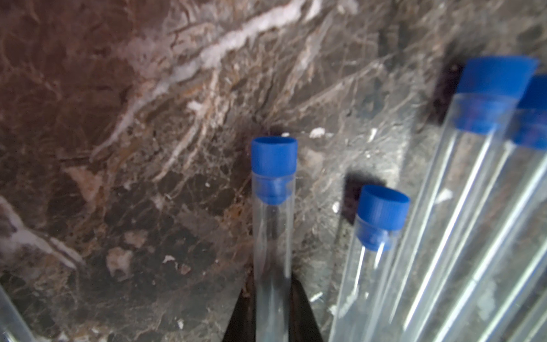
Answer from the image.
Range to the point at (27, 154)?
about 3.3 inches
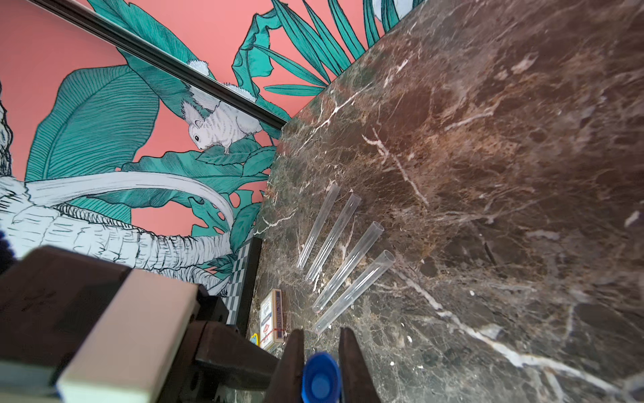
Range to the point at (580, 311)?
about 4.9 inches
